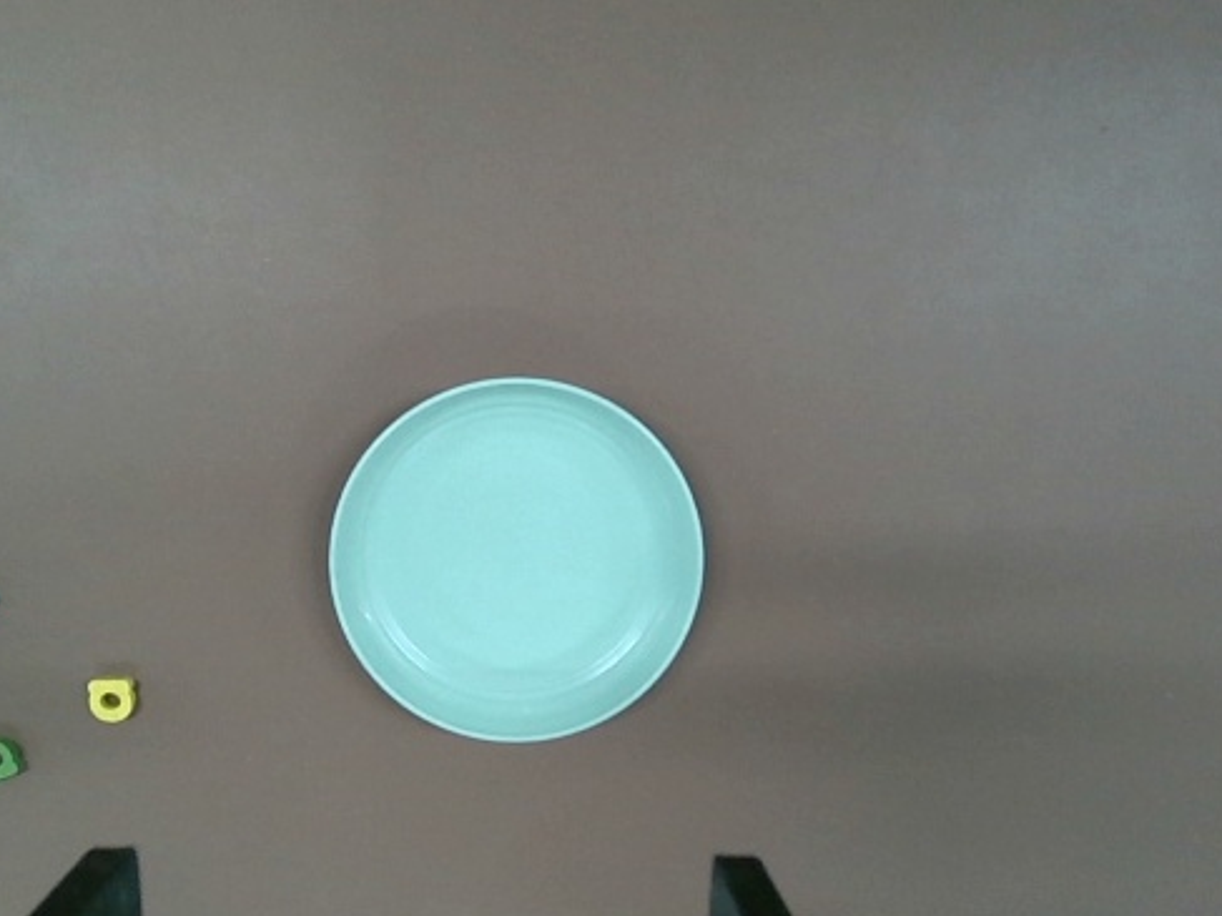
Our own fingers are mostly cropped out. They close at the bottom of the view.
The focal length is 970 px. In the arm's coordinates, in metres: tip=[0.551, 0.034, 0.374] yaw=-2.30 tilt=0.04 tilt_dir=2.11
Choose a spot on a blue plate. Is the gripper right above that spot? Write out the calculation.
Blue plate: at (518, 543)
Where the gripper would land: (480, 525)
Error right in the image ~ 0.020 m
Error up in the image ~ -0.010 m
Image right, in the arm's axes = (cos(yaw), sin(yaw)) = (cos(-2.30), sin(-2.30)) = (-0.666, -0.746)
Image up, in the arm's axes = (-sin(yaw), cos(yaw)) = (0.746, -0.666)
Move = error right * image right + error up * image up = 0.020 * (-0.666, -0.746) + (-0.010) * (0.746, -0.666) = (-0.021, -0.008) m
Target = tip + move = (0.551, 0.034) + (-0.021, -0.008) = (0.530, 0.026) m
Length of the move = sqrt((-0.021)**2 + (-0.008)**2) = 0.022 m
Lined up (within 0.02 m)? 0.022 >= 0.02, so no
